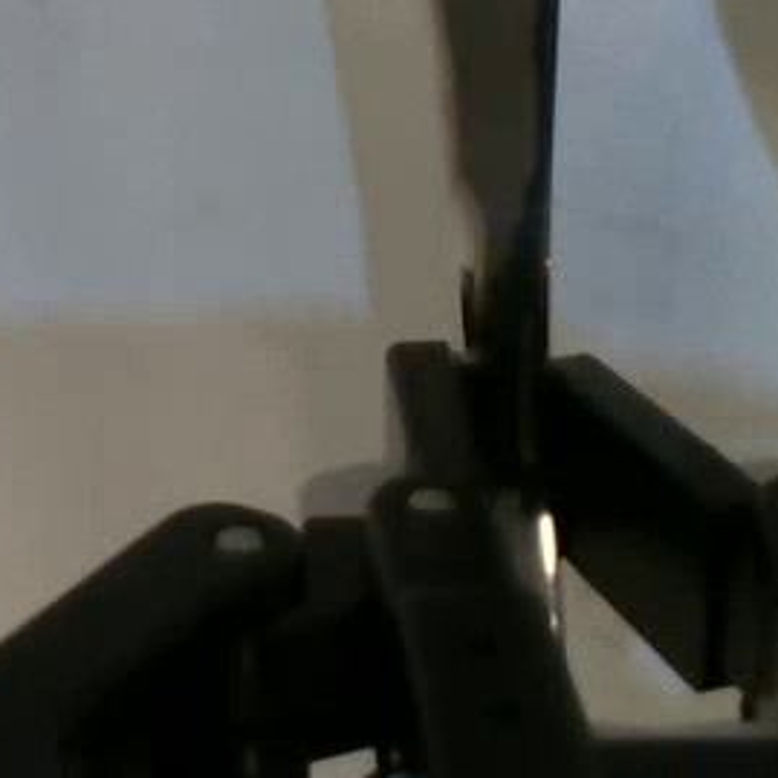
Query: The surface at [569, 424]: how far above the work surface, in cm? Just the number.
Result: 6.7
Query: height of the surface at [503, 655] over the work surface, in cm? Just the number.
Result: 12.6
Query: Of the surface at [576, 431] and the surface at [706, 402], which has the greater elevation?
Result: surface at [576, 431]
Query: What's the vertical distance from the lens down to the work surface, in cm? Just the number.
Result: 23.5
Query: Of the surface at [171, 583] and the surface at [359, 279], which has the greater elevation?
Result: surface at [171, 583]
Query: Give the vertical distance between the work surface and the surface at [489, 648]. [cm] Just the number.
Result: 12.5
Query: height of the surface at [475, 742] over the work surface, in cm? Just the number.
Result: 13.6
